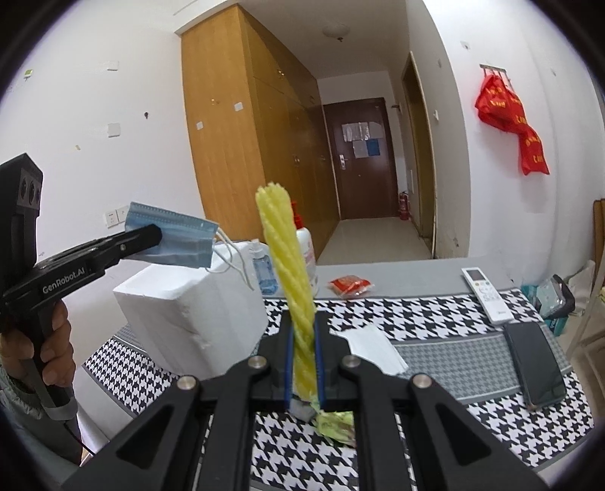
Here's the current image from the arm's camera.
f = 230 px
camera to the point at x=475, y=118 longer than camera to the white remote at x=486, y=295? Format: JSON
=> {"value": true}
How distant is the mask at x=178, y=240 from the small blue bottle at x=263, y=270? (Unit: cm) Format: JSON
=> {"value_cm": 34.4}
If I'm looking through this camera, how far away is the red packet at x=350, y=285? (Unit: cm) Format: JSON
=> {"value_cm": 45.4}
Now find how far the box at x=189, y=314 is from the green wrapper at x=337, y=423. (Unit: cm) Format: JSON
=> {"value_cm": 19.6}
Between the red packet at x=350, y=285 and the houndstooth cloth at x=416, y=314, how far is it? (Unit: cm) Format: JSON
=> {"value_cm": 14.5}
